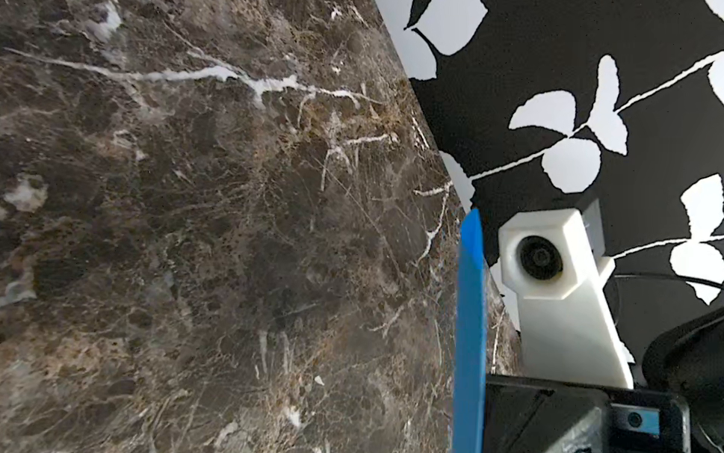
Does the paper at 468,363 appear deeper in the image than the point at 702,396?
no
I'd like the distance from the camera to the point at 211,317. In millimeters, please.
287mm from the camera.
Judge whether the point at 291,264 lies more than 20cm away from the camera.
yes
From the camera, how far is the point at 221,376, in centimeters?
The depth is 27.9cm.
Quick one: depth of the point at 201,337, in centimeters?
27.8cm from the camera.
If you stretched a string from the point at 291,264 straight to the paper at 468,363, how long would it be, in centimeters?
Roughly 26.2cm in a straight line.
